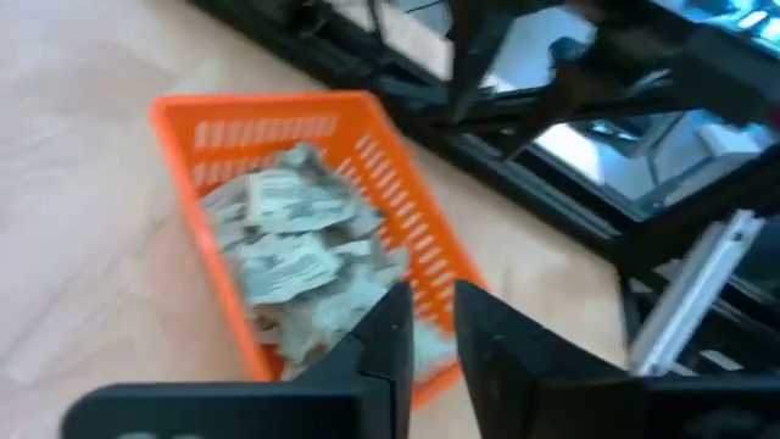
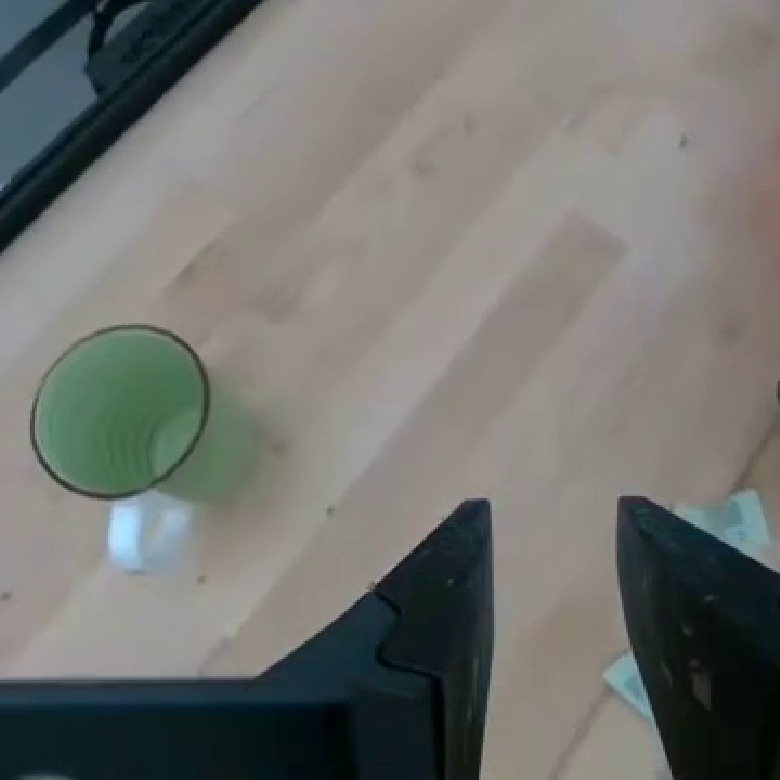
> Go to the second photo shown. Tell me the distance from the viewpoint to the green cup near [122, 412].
38.3 cm or so.
